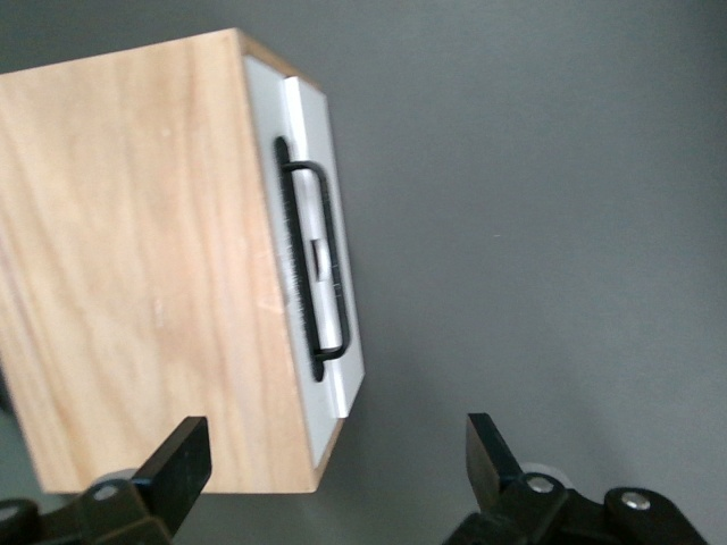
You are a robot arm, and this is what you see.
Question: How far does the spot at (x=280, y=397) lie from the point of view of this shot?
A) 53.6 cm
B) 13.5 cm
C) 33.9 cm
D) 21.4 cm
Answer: C

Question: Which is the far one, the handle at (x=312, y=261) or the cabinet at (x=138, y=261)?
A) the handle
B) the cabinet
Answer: A

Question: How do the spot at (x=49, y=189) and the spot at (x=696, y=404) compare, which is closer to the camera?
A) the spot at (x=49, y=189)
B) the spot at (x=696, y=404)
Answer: A

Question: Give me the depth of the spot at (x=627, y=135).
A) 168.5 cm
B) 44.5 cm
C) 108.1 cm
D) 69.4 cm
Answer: B

